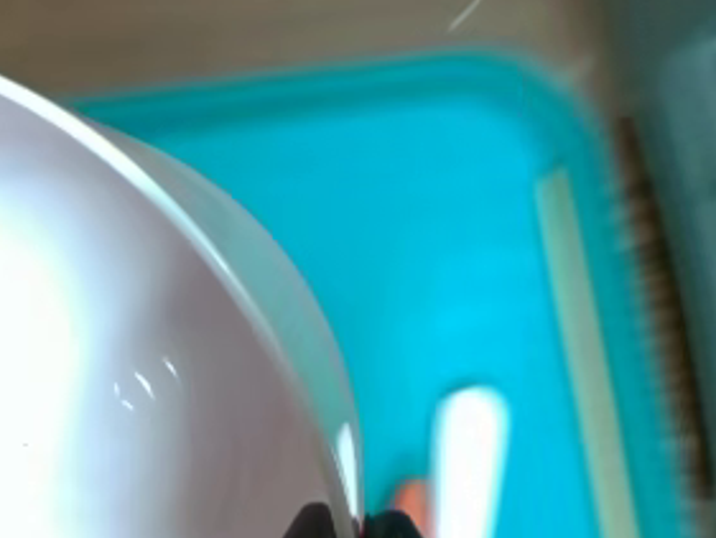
So which is further, pixel column 95, row 309 or pixel column 439, row 187?
Answer:
Pixel column 439, row 187.
Is the gap between the camera and pixel column 182, row 355 smaller than 80 millimetres? Answer yes or no.
Answer:
No.
What's the z-distance of pixel column 314, row 39 from the camera? A rough figure will do.
Answer:
333 millimetres.
Please report the distance between the lens and pixel column 345, row 276. A rough figure will do.
Answer:
310 millimetres.
What's the range from the camera to pixel column 482, row 442? A rough figure will do.
Answer:
291 millimetres.
